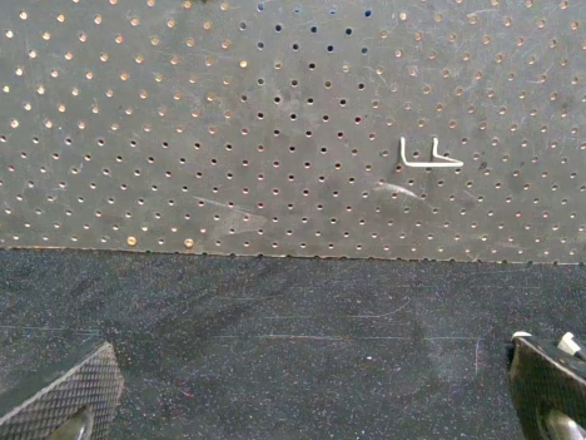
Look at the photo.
the pegboard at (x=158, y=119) left/right of gripper	left
range to the pegboard	32.5 cm
